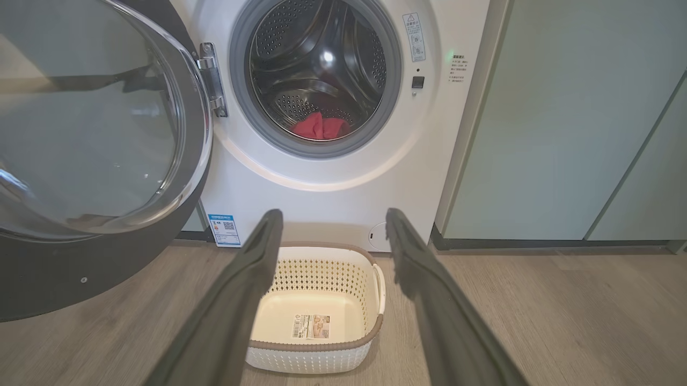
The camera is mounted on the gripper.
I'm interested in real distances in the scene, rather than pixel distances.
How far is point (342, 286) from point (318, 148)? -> around 337 mm
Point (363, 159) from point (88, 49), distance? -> around 478 mm
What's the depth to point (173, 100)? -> around 410 mm
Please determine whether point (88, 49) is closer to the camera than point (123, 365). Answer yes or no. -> yes
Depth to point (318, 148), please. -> around 598 mm
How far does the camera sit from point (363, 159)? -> around 605 mm
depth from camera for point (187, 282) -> around 703 mm
